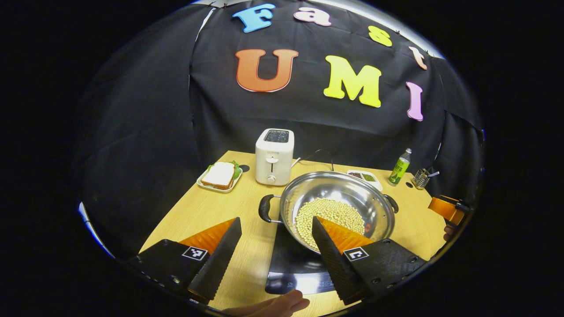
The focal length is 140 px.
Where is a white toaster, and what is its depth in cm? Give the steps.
Position in the image: (274, 156)
Edges: (255, 155), (293, 158)
Apparent span = √((293 − 255)² + (158 − 155)²) = 38 px
True span ≈ 12.0 cm
Depth = focal length × true span / apparent span = 140 × 12.0 / 38 = 44.2 cm
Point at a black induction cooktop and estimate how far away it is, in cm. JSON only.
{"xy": [293, 266], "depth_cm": 21.4}
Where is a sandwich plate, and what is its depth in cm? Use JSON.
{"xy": [219, 175], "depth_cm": 47.8}
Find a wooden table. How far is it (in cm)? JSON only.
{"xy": [198, 215], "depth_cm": 33.7}
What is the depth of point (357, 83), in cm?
54.9
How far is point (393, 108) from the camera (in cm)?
56.6
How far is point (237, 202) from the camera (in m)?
0.42
